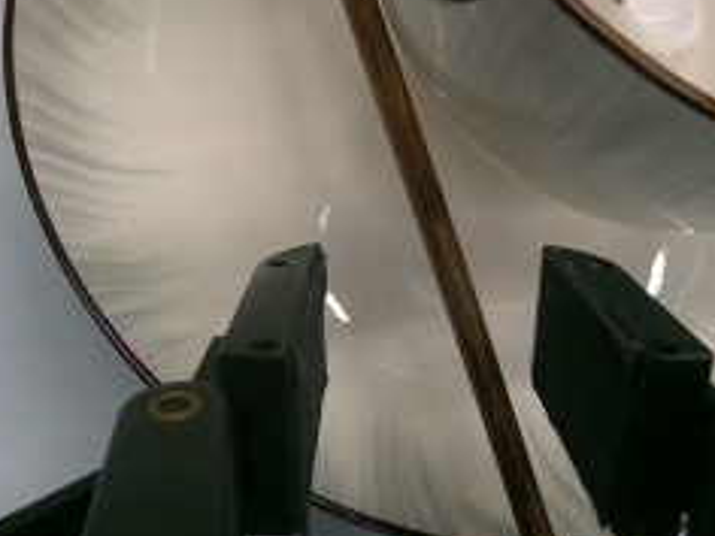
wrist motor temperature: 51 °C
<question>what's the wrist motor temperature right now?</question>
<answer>51 °c</answer>
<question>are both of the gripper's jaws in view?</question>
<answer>yes, both are</answer>
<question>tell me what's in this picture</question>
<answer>a thin brown wooden stick lies across a shiny whitish dish with a dark rim, with part of another dish at the top right and two dark gripper jaws in front.</answer>
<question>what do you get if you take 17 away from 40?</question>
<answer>23</answer>
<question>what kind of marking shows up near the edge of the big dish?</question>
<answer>it has soft greyish streaks running in from the rim.</answer>
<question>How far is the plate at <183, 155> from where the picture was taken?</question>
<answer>135 millimetres</answer>
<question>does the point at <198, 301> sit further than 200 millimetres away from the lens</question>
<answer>no</answer>
